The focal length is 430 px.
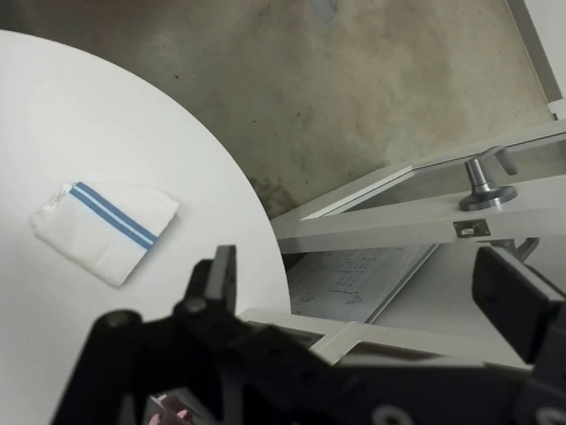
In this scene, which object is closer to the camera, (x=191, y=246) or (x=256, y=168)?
(x=191, y=246)

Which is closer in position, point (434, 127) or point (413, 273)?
point (413, 273)

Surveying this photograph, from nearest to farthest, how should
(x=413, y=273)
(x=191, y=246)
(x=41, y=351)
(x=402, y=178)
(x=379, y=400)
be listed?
(x=379, y=400) < (x=41, y=351) < (x=191, y=246) < (x=413, y=273) < (x=402, y=178)

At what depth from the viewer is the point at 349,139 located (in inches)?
78.14

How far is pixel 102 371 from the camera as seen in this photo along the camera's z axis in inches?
3.51

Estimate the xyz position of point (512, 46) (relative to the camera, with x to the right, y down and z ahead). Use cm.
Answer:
(153.9, -111.5, 295.0)

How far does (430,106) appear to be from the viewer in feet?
7.71

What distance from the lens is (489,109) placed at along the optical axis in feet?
8.85

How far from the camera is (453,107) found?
2473 millimetres

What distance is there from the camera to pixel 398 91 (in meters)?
2.22

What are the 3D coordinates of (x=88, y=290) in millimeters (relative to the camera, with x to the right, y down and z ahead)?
(-281, 113, 617)

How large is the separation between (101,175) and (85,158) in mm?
32

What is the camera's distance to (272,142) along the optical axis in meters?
1.74

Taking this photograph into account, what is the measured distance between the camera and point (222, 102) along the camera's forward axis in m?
1.63

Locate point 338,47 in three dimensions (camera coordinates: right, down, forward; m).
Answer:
(0.258, -0.766, 2.018)

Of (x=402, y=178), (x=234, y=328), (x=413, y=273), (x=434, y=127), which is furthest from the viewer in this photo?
(x=434, y=127)

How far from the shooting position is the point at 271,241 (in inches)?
31.45

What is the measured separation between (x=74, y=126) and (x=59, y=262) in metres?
0.20

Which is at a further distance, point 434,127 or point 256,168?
point 434,127

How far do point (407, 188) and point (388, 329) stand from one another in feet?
3.67

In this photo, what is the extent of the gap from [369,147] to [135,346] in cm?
203.2

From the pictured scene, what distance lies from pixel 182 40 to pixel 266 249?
109.6 centimetres

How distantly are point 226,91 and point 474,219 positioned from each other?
1.19 meters
